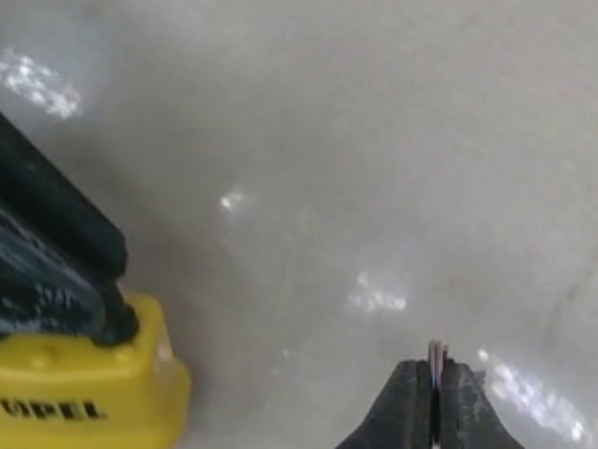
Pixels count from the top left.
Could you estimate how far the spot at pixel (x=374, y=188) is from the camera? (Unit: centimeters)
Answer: Approximately 23 cm.
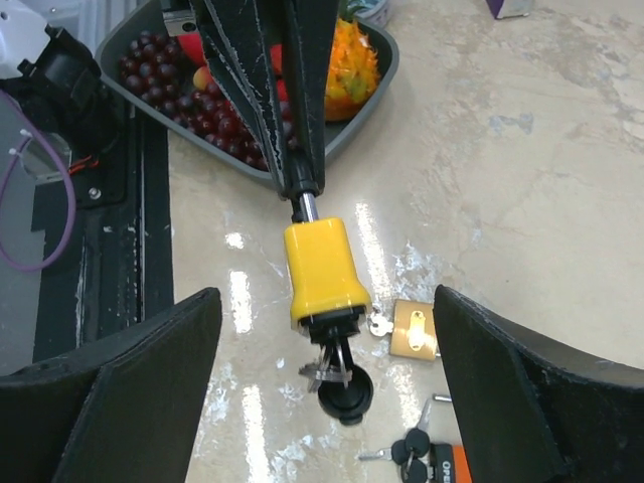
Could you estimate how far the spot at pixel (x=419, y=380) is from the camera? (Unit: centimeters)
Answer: Approximately 39 cm.
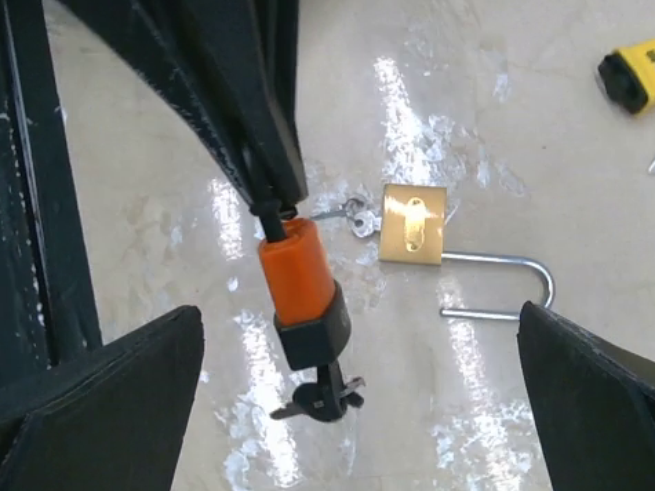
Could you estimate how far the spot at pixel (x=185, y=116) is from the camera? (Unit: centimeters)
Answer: Approximately 16 cm.
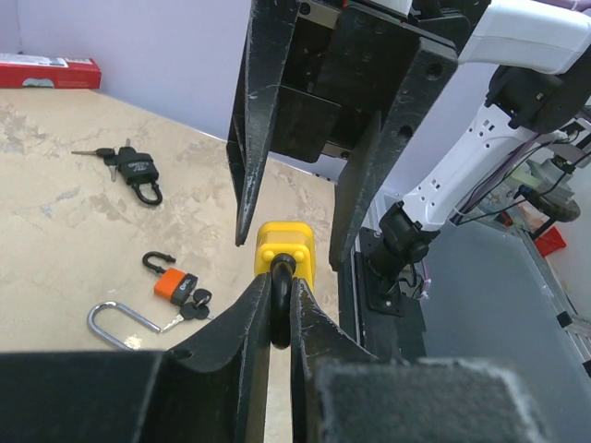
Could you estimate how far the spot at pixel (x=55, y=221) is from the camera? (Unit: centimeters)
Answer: Approximately 49 cm.
